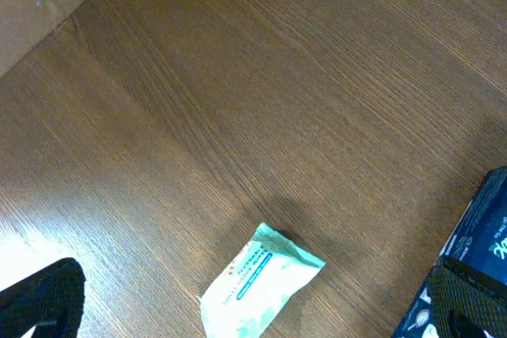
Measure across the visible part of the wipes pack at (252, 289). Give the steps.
True size ≈ 6.1 cm
Endpoints: (226, 267), (278, 311)
Apparent size = sqrt((278 - 226)^2 + (311 - 267)^2) = 68 px
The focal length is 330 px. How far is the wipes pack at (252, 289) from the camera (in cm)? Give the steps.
Depth = focal length * true size / apparent size = 330 * 6.1 / 68 = 29.6 cm
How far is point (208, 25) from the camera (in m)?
0.40
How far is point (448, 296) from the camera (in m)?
0.07
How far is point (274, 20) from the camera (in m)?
0.39
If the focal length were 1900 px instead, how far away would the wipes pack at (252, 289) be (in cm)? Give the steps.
Depth = focal length * true size / apparent size = 1900 * 6.1 / 68 = 170.4 cm
